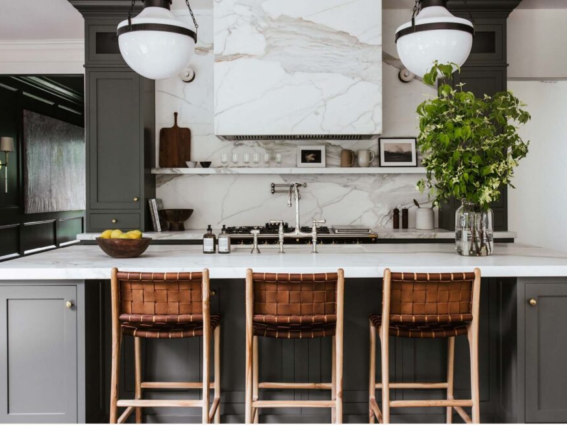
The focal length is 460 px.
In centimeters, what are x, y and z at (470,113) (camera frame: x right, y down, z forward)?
(92, -49, 224)

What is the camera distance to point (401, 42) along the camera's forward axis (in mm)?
2265

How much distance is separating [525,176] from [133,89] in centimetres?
505

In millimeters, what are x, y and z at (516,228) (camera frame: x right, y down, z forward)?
(3193, 223, 6227)

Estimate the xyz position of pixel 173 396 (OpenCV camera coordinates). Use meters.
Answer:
(-0.58, 0.97, 2.45)

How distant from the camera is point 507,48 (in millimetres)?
4620

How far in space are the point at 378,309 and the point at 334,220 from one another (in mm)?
2410

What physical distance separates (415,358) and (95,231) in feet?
10.2

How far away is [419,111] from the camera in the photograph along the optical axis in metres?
2.37

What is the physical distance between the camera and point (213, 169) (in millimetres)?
4464

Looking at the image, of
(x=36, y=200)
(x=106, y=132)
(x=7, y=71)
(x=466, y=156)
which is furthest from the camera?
(x=36, y=200)

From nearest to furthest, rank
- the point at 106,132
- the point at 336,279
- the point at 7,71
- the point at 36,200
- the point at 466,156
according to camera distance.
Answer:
1. the point at 336,279
2. the point at 466,156
3. the point at 106,132
4. the point at 7,71
5. the point at 36,200

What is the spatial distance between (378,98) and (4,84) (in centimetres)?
483

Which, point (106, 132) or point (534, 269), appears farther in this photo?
point (106, 132)

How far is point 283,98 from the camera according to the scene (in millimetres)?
4130

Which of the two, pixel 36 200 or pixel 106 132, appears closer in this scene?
pixel 106 132

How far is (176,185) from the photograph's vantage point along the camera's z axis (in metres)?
4.77

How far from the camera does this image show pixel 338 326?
194cm

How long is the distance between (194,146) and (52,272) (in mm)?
2775

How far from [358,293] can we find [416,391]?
637mm

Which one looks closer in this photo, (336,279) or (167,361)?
(336,279)

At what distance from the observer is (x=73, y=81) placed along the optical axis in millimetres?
6786

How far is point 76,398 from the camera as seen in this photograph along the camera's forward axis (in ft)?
7.03
